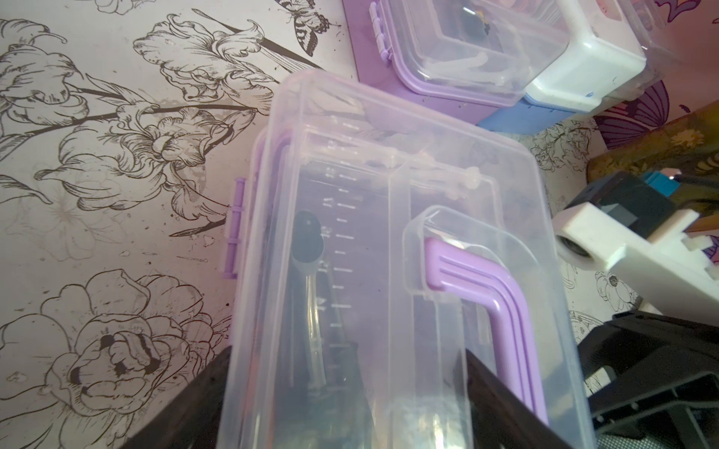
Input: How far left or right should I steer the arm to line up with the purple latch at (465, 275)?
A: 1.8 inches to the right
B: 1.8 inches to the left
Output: A: 1.8 inches to the right
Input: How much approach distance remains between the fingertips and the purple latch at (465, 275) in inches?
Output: 0.7 inches
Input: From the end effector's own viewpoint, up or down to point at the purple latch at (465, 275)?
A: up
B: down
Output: A: up
